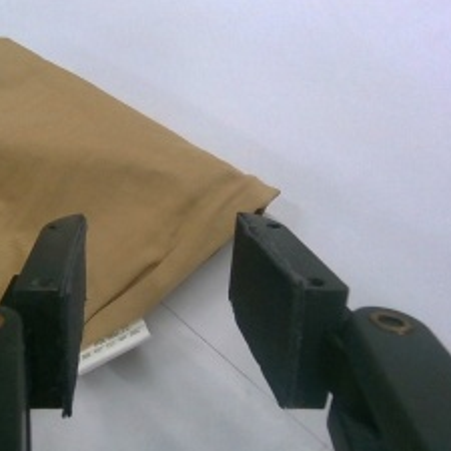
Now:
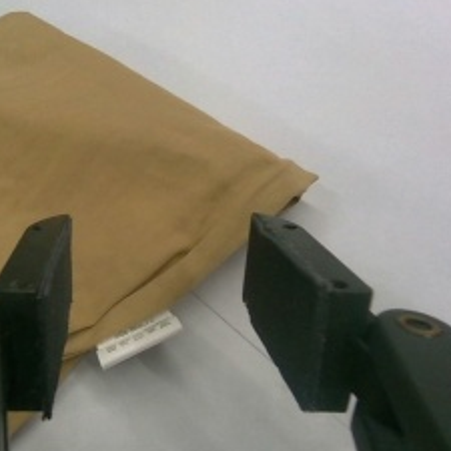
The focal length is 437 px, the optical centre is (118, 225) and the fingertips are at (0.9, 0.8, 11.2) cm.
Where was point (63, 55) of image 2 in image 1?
[41, 79]
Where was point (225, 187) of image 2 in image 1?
[193, 201]
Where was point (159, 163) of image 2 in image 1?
[132, 180]
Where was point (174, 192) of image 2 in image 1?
[146, 207]
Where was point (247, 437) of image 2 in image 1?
[213, 439]
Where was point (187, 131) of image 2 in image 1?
[157, 149]
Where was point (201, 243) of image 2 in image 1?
[170, 255]
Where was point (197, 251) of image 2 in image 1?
[167, 263]
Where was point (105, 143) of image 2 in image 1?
[82, 163]
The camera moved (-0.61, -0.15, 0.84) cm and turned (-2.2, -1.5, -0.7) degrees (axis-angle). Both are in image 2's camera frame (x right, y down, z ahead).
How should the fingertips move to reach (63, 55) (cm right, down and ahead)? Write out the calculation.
Match in image 1: (41, 79)
Lens distortion: small
With the camera's turn undone = (41, 79) rotated by (2.2, 1.5, 0.7) degrees = (54, 60)
Parallax in x = 54 - 63 = -9 px, too small to triangulate
Depth by eye ≈ 22.6 cm
Right of the camera = (x - centre x) × depth / focal length = (63 - 118) × 22.6 / 437 = -2.8 cm
Down from the camera = (y - centre y) × depth / focal length = (55 - 225) × 22.6 / 437 = -8.8 cm
Offset = (right, down, depth) - fingertips = (-2.8, -8.8, 22.6) - (0.9, 0.8, 11.2) = (-3.7, -9.6, 11.4) cm
Between the fingers? no
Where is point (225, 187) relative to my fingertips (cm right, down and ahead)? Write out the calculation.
Match in image 1: (193, 201)
Lens distortion: small
With the camera's turn undone = (193, 201) rotated by (2.2, 1.5, 0.7) degrees = (205, 185)
Parallax in x = 205 - 225 = -20 px
Pixels from centre = 205 - 118 = 87 px
Depth = (focal length × move right - pixels from centre × move ahead) / parallax = (437 × (-0.61) - 87 × 0.84) / (-20) = (-266.57 - 73.08) / (-20) = -339.65 / (-20) = 17.0 cm
Right of the camera = (x - centre x) × depth / focal length = (225 - 118) × 17.0 / 437 = 4.2 cm
Down from the camera = (y - centre y) × depth / focal length = (187 - 225) × 17.0 / 437 = -1.5 cm
Offset = (right, down, depth) - fingertips = (4.2, -1.5, 17.0) - (0.9, 0.8, 11.2) = (3.3, -2.3, 5.8) cm
Between the fingers? no
